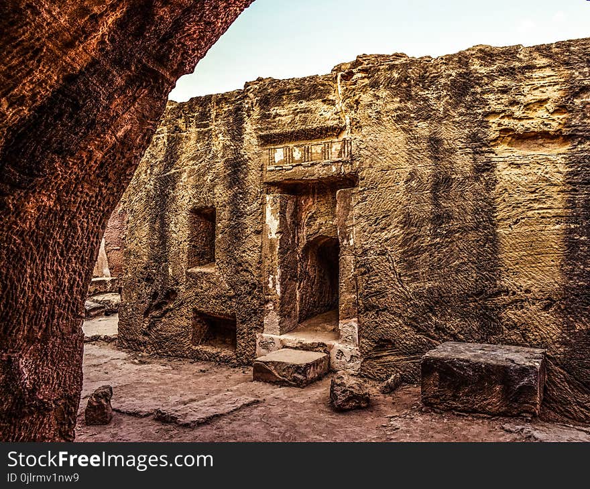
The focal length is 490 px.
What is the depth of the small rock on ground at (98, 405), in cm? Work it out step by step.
Edges: (99, 386), (99, 425)
True span ≈ 32.5 cm
Apparent span = 425 - 386 = 39 px
Distance = focal length · true span / apparent span = 490 · 32.5 / 39 = 408.3 cm
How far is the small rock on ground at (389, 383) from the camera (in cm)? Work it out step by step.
Edges: (380, 393), (401, 376)
True span ≈ 26.2 cm
Apparent span = √((401 - 380)² + (393 - 376)²) = 27 px
Distance = focal length · true span / apparent span = 490 · 26.2 / 27 = 475.5 cm
